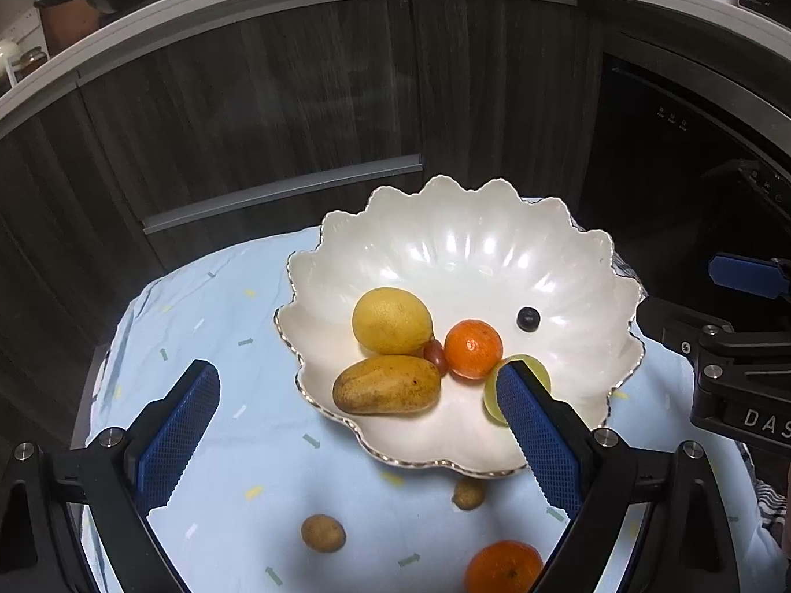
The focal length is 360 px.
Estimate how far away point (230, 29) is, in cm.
44.0
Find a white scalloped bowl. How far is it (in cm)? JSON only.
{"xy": [485, 254], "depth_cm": 34.1}
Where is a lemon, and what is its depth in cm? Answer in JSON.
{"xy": [392, 321], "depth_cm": 24.9}
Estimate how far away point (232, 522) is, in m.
0.193
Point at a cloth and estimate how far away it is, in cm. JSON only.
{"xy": [270, 462], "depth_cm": 22.9}
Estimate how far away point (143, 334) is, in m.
0.329
